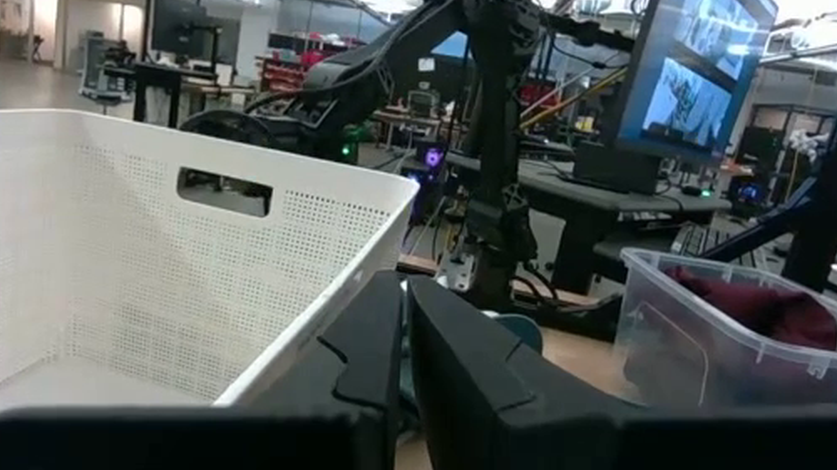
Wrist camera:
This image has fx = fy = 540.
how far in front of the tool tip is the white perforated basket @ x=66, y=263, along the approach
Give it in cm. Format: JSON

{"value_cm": 29.9}

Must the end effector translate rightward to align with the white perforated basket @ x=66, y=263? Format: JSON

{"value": false}

